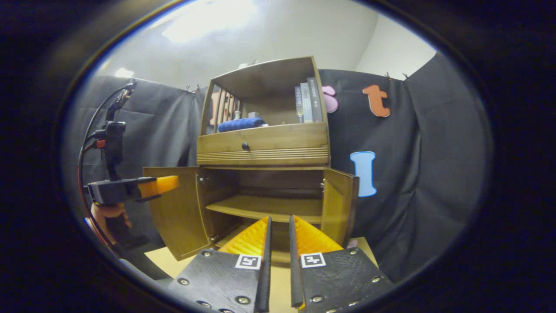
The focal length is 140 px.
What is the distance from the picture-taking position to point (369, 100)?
0.722 m

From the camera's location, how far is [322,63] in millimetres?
931

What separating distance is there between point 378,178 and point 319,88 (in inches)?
26.69

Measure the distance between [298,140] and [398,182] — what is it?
0.792 meters

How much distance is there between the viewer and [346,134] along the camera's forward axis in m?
0.777

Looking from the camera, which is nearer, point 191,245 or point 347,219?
point 347,219

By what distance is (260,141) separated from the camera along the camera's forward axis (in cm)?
46.8

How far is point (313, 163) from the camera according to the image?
0.418 metres

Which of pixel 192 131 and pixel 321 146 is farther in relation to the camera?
pixel 192 131

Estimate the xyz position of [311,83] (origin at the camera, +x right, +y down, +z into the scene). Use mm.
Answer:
(151, -405, 547)

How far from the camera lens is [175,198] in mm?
399

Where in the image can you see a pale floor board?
[278, 278]

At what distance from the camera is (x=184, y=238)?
15.17 inches

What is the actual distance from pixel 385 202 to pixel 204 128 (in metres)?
1.162

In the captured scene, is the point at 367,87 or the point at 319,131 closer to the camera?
the point at 319,131

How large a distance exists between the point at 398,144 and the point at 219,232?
124.3cm

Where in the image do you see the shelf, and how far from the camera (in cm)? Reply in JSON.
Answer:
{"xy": [265, 206], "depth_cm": 60.3}

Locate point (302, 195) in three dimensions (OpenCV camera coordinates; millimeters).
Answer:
(126, 220, 739)

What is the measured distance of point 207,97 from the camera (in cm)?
61.7
